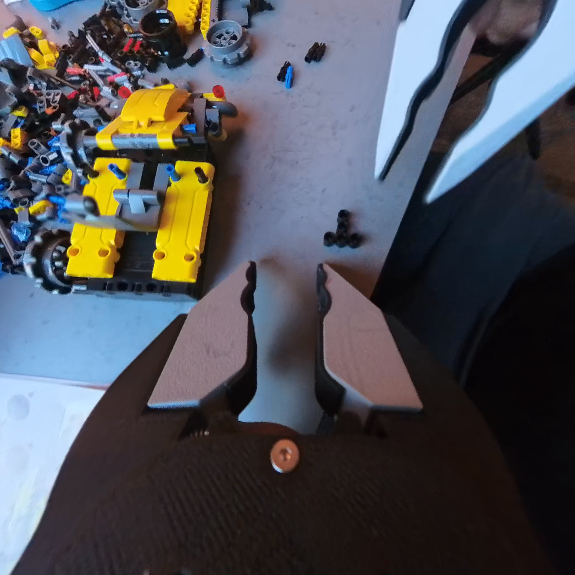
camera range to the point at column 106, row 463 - 5 centimeters
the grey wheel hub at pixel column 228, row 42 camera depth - 20 centimeters
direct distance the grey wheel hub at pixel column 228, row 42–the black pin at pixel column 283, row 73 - 5 centimeters
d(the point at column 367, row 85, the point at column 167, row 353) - 23 centimeters
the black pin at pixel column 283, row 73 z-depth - 19 centimeters
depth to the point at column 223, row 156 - 18 centimeters
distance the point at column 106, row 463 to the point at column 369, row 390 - 6 centimeters
